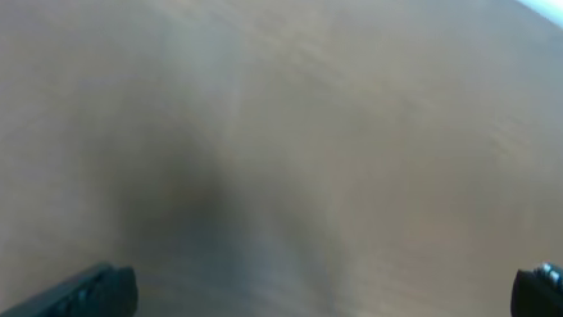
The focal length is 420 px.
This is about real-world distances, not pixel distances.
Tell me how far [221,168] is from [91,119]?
7.2cm

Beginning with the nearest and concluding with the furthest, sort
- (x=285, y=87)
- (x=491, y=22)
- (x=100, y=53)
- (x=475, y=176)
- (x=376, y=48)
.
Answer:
(x=100, y=53) < (x=285, y=87) < (x=475, y=176) < (x=376, y=48) < (x=491, y=22)

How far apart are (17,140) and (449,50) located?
0.37 metres

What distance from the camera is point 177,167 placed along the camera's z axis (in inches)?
9.20

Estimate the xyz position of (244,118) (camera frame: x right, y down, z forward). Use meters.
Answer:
(-0.023, -0.025, 0.267)

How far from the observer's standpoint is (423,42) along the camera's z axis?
15.50 inches

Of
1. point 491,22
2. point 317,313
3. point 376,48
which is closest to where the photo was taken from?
point 317,313

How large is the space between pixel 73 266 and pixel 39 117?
7.9cm

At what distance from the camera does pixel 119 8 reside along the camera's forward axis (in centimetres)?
27.3

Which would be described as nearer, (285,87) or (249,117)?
(249,117)

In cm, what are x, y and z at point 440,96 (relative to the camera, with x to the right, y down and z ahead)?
(14.3, -5.5, 36.0)

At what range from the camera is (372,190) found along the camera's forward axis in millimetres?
277

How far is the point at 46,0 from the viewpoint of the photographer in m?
0.26

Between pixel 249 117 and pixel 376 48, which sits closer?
pixel 249 117

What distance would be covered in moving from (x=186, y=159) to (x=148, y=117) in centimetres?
3.3

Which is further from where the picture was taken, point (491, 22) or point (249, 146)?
point (491, 22)

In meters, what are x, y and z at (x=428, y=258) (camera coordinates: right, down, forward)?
(0.097, 0.066, 0.266)

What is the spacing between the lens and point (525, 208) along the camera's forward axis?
0.33 metres

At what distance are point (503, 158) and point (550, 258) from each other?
91 millimetres

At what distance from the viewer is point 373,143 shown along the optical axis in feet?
0.98

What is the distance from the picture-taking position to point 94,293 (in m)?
0.09

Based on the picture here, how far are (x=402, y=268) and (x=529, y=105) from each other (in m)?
0.28

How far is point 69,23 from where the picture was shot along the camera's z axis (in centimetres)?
25.4
